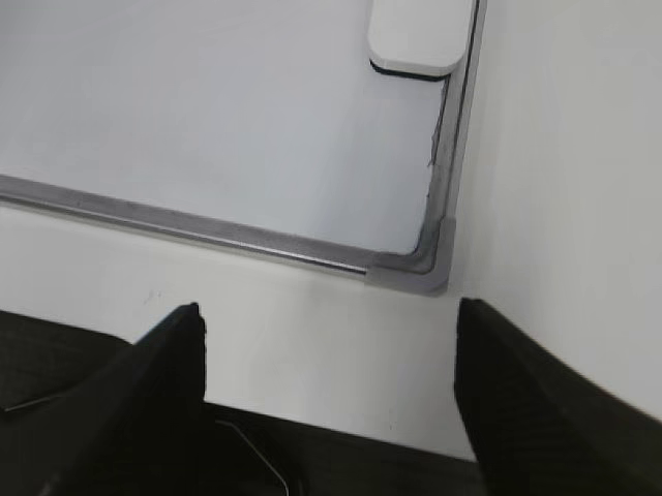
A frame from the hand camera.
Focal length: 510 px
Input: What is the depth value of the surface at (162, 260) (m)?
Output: About 0.301 m.
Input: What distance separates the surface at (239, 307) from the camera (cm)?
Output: About 29.3 cm.
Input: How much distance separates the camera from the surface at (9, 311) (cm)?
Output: About 29.4 cm.
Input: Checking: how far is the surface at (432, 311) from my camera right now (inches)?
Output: About 11.5 in.
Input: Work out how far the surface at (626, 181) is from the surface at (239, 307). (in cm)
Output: About 24.8 cm.
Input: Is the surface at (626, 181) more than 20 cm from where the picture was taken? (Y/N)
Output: Y.
